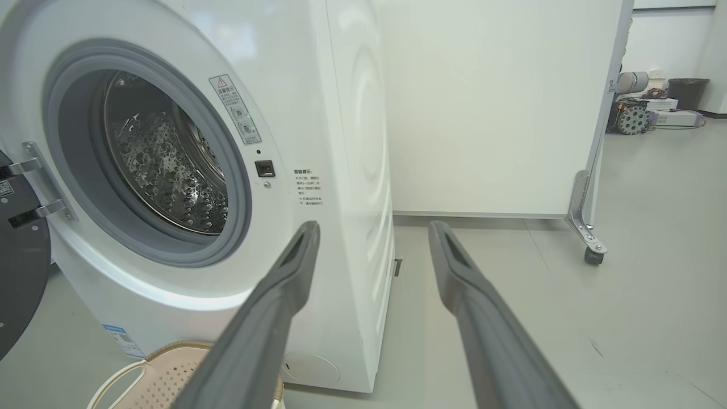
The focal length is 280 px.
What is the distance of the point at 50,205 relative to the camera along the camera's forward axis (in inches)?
17.42

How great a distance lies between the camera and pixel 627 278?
0.75m

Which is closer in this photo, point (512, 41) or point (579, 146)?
point (512, 41)

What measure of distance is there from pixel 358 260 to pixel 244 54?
29.4 cm

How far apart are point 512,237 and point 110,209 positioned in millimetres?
1122

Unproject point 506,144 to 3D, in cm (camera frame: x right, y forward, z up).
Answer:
(46.1, 86.3, 24.6)

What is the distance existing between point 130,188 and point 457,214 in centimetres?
93.6

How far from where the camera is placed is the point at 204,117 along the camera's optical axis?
338 mm

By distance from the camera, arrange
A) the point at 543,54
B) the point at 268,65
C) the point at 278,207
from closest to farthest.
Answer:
the point at 268,65 < the point at 278,207 < the point at 543,54

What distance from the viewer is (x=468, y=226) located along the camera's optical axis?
1.10 m

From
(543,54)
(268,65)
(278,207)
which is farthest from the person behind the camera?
(543,54)

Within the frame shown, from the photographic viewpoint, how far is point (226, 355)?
6.0cm

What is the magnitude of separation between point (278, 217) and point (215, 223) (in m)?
0.24

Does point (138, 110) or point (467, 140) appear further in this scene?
point (467, 140)

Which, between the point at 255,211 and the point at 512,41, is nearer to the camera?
the point at 255,211

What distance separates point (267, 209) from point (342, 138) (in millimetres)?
142

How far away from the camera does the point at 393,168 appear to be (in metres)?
0.97

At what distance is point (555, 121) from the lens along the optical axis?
80.6cm

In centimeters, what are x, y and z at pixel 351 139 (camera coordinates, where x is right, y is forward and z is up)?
(-1.2, 38.7, 11.5)

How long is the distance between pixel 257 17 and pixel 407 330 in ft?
2.21

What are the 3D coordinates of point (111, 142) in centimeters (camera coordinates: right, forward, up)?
(-44.4, 48.5, 14.1)

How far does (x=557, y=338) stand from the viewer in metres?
0.62

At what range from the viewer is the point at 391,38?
0.79 meters
